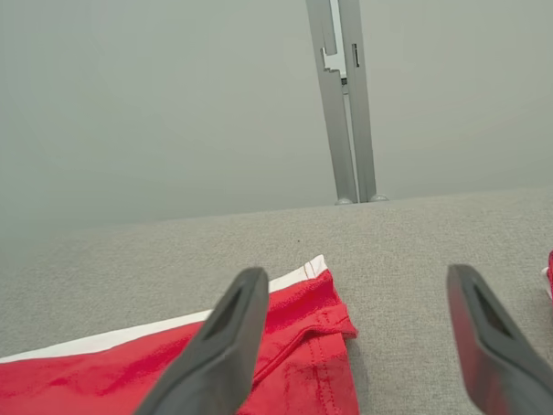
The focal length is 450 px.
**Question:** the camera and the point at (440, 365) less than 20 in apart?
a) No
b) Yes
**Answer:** b

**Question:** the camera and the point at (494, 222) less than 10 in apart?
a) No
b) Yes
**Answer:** a

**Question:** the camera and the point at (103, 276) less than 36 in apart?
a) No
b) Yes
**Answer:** b

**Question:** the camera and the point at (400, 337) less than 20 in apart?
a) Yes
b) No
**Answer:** a

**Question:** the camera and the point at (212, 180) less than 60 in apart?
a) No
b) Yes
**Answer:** b

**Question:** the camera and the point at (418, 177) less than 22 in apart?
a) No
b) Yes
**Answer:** a

